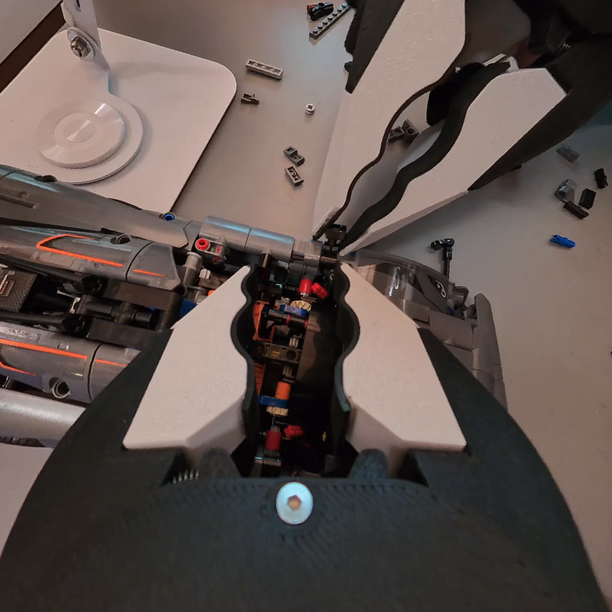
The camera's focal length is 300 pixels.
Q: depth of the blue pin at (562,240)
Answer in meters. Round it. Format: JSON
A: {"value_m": 0.22}
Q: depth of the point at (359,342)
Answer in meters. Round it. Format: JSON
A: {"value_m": 0.09}
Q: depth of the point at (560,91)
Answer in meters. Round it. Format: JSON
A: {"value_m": 0.10}
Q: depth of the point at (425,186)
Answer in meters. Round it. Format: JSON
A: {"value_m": 0.13}
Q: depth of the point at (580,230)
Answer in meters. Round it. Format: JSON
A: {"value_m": 0.23}
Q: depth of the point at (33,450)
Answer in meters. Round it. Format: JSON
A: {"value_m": 0.16}
